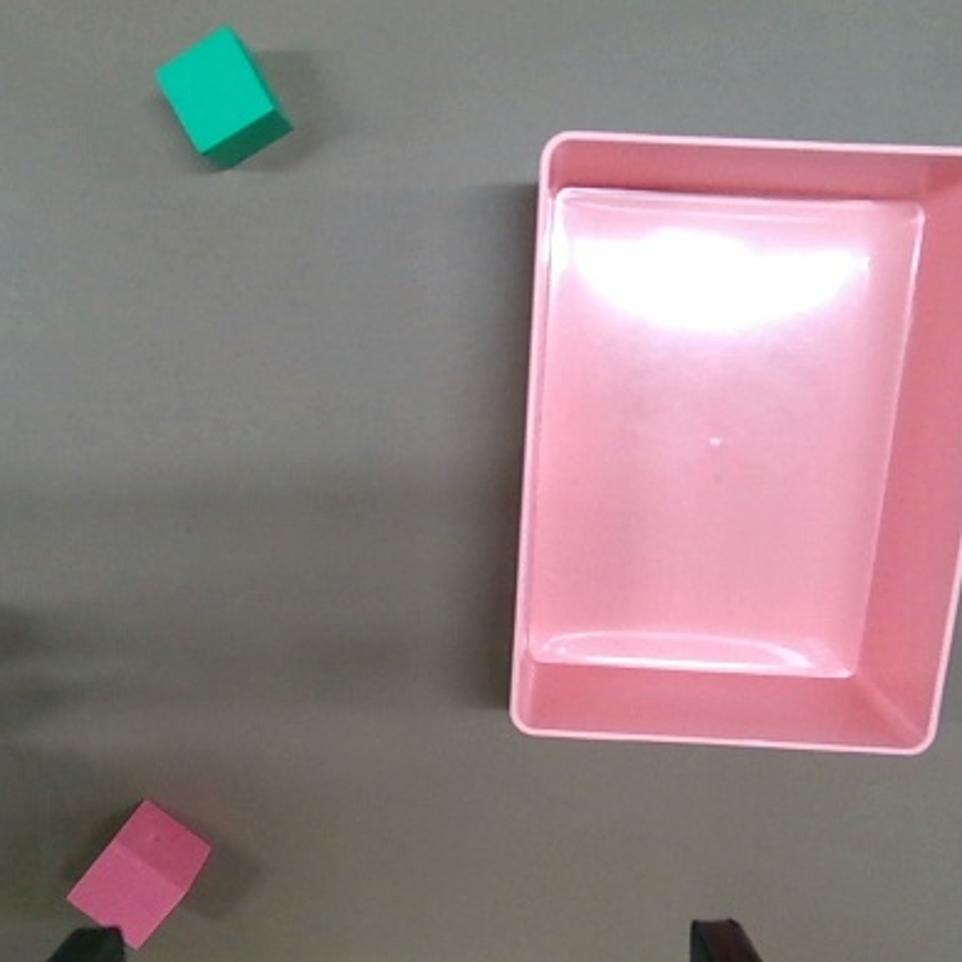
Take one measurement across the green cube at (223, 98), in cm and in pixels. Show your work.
Real span ≈ 5.2 cm
Opposite edges: (183, 122), (264, 75)
Apparent span = √((264 − 183)² + (122 − 75)²) = 94 px
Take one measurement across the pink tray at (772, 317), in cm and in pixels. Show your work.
Real span ≈ 32.7 cm
Opposite edges: (753, 743), (787, 143)
Apparent span = √((787 − 753)² + (743 − 143)²) = 601 px
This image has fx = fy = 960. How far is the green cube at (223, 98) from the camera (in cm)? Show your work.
Distance from the camera = focal length × real span ÷ apparent span = 960 × 5.2 ÷ 94 = 53.1 cm
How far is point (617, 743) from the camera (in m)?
0.660
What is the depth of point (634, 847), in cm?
67.9
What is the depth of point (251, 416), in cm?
61.6
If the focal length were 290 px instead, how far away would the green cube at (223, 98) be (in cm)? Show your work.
Distance from the camera = focal length × real span ÷ apparent span = 290 × 5.2 ÷ 94 = 16.0 cm
